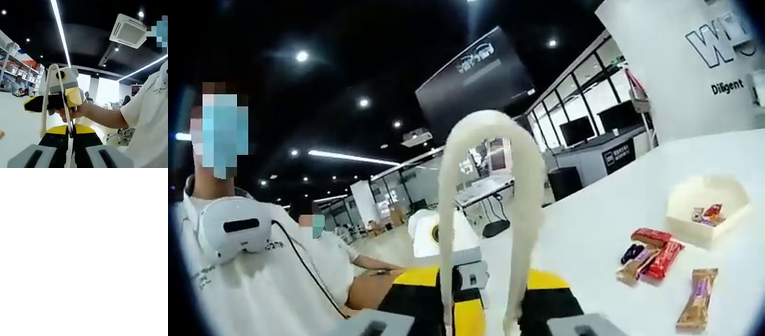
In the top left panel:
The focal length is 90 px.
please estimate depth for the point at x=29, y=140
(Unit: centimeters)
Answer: 18.0 cm
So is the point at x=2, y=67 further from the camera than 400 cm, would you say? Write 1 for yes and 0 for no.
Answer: 0
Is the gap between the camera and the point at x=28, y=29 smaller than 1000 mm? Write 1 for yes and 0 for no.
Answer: 0
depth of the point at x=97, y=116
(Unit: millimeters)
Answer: 324 mm
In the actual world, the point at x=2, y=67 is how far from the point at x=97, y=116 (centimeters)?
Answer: 294.1 cm
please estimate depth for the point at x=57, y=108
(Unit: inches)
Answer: 7.0 in
